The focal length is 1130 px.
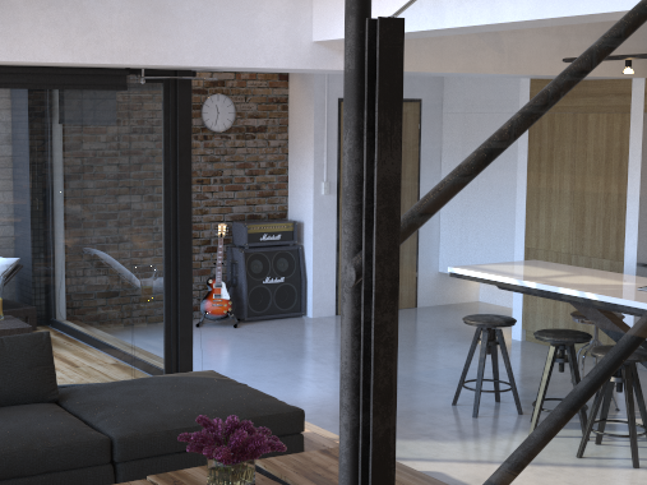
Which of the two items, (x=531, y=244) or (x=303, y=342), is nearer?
(x=531, y=244)

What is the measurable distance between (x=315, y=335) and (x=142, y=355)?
10.1 feet

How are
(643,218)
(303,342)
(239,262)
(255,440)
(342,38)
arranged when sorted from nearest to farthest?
(643,218) < (255,440) < (342,38) < (303,342) < (239,262)

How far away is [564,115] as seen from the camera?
114 centimetres

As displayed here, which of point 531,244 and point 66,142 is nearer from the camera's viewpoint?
point 531,244

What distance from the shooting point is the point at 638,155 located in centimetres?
120

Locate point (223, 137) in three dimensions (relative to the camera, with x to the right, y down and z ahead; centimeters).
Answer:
(-96, -101, 1083)

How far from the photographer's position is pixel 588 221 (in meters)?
1.17

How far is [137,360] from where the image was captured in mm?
7309

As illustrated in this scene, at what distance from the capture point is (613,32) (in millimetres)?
1161

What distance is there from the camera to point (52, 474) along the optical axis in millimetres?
4848

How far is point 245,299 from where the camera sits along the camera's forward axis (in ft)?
35.1

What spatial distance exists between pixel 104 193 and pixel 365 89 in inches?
247

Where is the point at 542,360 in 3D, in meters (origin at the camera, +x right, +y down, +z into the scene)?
(0.22, 0.12, 1.16)

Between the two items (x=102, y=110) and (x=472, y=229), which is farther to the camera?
(x=102, y=110)

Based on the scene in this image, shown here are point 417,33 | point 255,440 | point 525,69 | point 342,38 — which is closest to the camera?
point 417,33

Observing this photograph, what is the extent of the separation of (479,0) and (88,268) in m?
6.32

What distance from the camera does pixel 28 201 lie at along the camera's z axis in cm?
701

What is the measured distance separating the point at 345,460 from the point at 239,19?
5911 mm

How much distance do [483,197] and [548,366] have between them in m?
0.20

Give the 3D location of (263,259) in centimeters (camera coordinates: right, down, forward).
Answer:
(-58, 17, 1084)

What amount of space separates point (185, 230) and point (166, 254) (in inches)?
7.9

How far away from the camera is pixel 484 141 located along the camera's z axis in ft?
3.55
